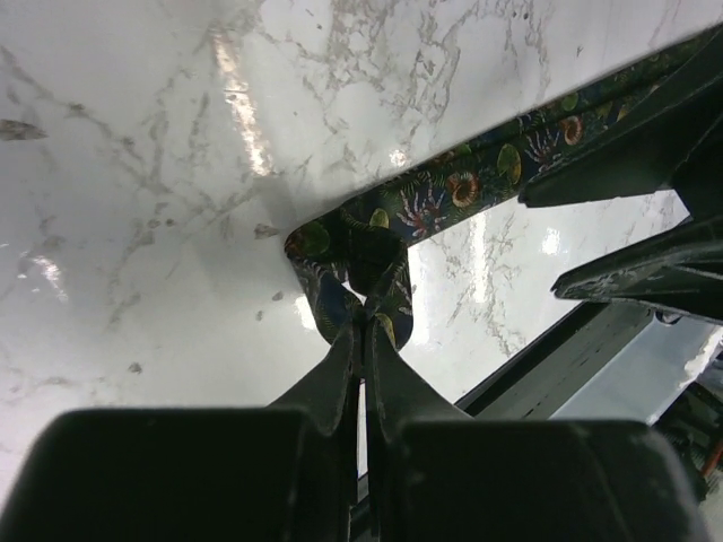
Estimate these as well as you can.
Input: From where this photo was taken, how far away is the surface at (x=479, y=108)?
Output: 22.8 cm
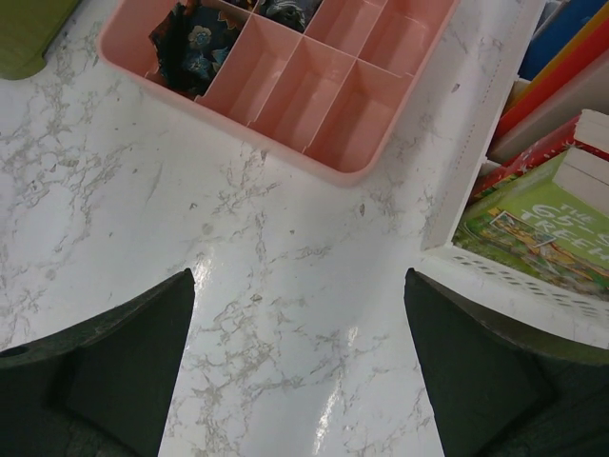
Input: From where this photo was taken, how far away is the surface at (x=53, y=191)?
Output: 44.5 cm
